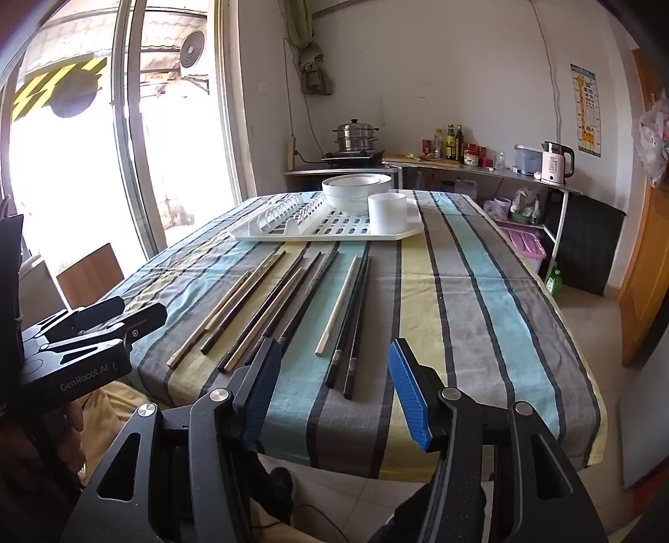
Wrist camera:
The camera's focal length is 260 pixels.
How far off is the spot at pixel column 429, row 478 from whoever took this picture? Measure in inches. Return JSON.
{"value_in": 5.6}
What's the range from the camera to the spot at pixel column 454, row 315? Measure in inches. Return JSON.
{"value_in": 10.1}
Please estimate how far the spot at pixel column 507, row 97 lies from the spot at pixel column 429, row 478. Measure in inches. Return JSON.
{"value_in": 77.5}
